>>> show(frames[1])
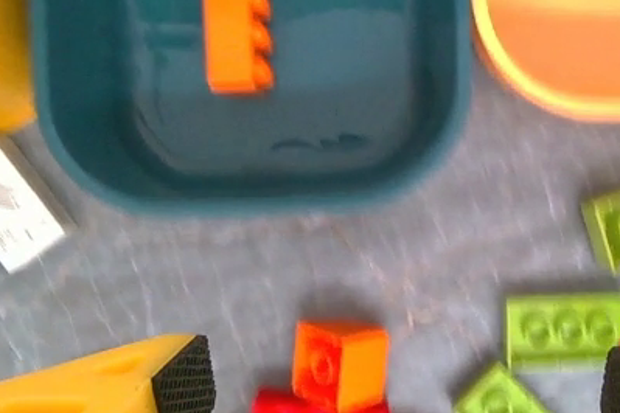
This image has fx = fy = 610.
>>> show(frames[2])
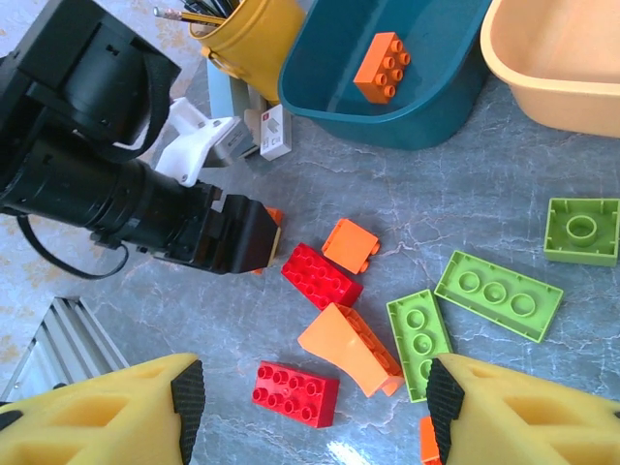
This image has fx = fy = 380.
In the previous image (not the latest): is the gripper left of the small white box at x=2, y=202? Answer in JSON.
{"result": false}

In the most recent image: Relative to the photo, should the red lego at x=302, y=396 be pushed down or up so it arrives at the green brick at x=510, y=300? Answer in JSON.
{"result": "up"}

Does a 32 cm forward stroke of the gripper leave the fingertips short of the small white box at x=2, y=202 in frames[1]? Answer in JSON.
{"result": false}

